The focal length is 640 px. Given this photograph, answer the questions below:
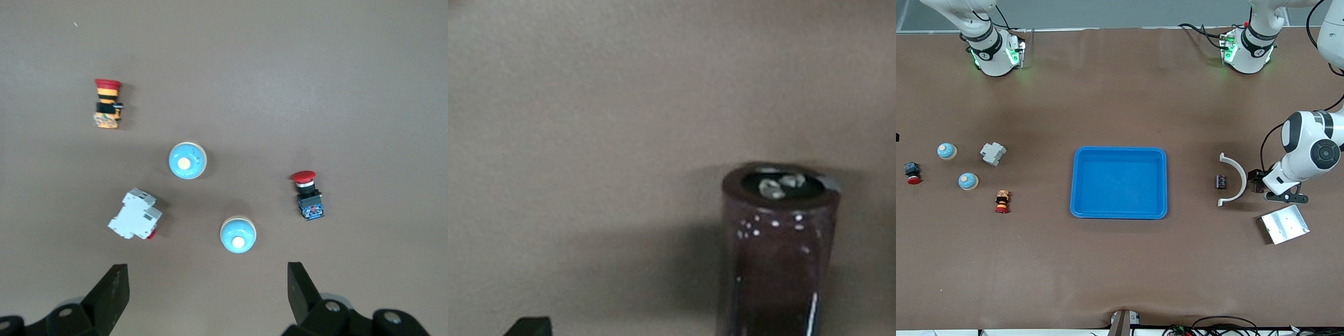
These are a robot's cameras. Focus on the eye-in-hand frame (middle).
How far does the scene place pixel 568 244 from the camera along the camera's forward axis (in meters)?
0.193

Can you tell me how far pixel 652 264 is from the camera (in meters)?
0.190

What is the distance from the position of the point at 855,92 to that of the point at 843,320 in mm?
68

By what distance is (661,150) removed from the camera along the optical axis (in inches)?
6.99

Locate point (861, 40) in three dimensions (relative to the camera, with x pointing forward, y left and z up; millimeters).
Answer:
(156, -49, 33)

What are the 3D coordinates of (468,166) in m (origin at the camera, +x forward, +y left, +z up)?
(0.190, 0.055, 0.001)

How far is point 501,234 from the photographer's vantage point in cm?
19.5

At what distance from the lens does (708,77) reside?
168mm

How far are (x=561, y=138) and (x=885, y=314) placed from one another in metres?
0.105

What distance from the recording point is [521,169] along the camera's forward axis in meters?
0.187

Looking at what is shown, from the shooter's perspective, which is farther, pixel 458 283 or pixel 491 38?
pixel 458 283

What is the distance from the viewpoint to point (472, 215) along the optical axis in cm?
19.5

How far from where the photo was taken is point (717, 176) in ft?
0.582

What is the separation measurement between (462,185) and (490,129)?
0.019m

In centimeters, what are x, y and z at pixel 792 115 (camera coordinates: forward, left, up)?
(16.7, -3.2, 1.4)

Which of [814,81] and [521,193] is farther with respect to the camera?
[521,193]

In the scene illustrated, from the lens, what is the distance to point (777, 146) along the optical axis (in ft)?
0.560

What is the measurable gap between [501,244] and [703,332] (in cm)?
6.4

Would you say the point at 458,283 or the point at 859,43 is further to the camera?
the point at 458,283

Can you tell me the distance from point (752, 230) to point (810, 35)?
5.2cm
